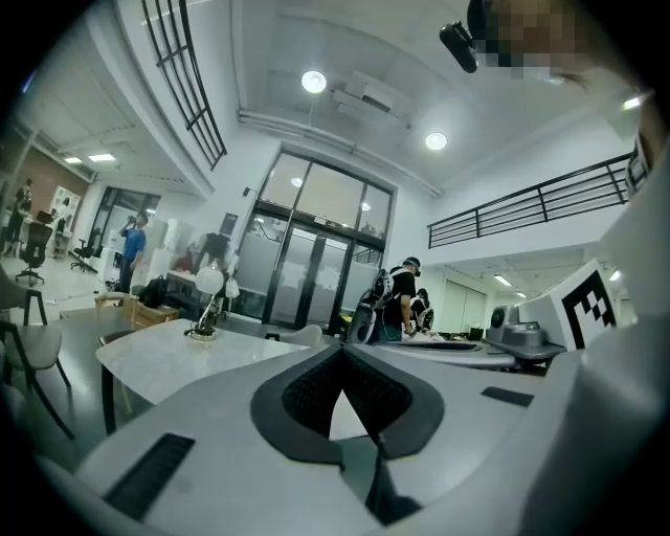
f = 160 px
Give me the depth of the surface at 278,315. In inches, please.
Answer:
The distance from the camera to the surface at 278,315 is 129.3 inches.
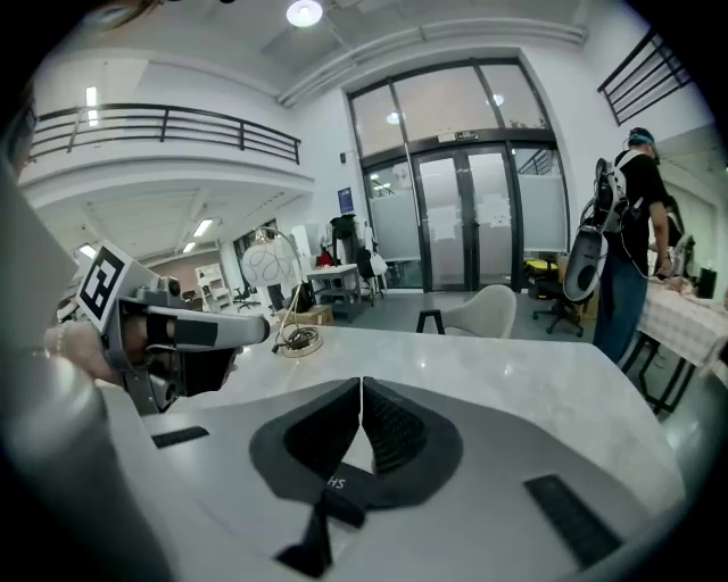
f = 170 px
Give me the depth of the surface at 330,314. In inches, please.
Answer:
The distance from the camera to the surface at 330,314 is 93.3 inches.
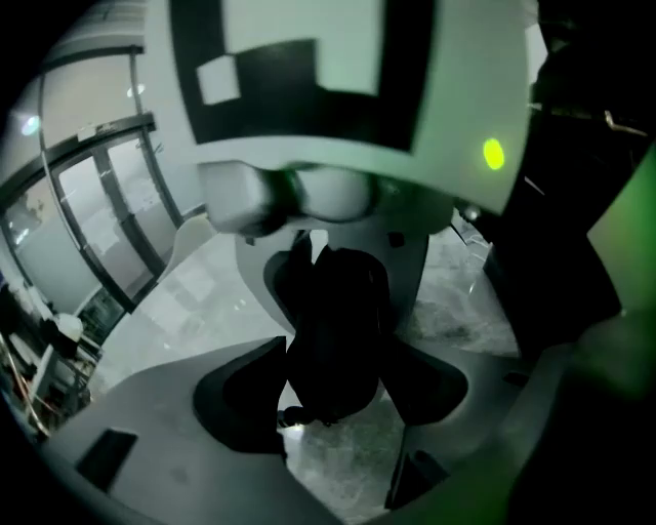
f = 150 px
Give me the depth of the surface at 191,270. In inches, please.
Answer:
The distance from the camera to the surface at 191,270 is 12.6 inches.
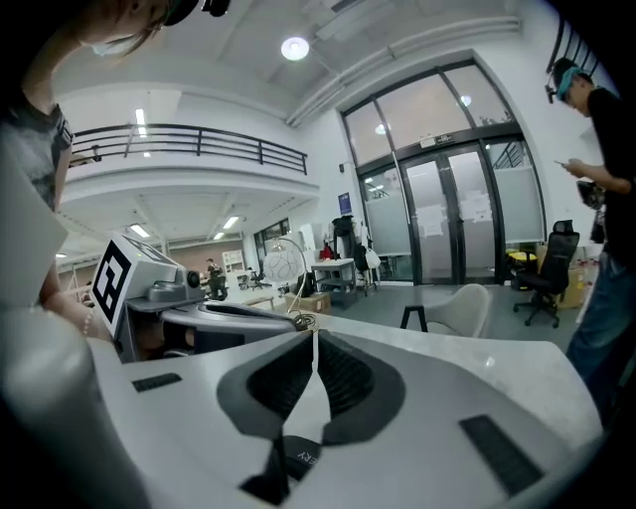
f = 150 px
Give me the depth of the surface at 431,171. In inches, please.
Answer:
The distance from the camera to the surface at 431,171 is 81.1 inches.
